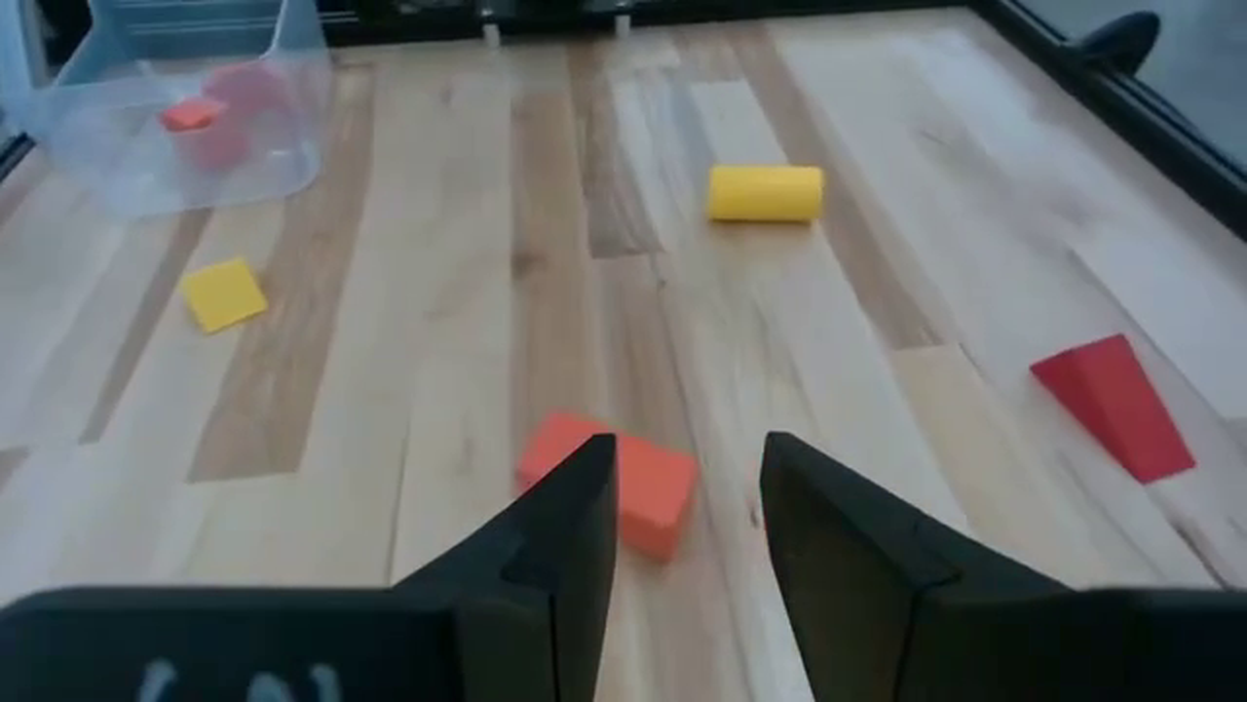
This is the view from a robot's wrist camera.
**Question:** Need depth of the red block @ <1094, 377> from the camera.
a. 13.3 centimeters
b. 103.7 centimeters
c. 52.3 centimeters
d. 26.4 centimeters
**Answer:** d

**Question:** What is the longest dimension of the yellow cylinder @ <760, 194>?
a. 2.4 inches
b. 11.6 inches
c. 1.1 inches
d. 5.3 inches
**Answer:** a

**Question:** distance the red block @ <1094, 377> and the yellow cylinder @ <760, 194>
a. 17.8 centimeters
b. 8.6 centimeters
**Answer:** a

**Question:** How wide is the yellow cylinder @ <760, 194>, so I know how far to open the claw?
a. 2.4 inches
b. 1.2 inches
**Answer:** b

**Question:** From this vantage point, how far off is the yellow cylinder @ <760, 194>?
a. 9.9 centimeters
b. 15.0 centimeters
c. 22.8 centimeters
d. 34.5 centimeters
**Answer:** d

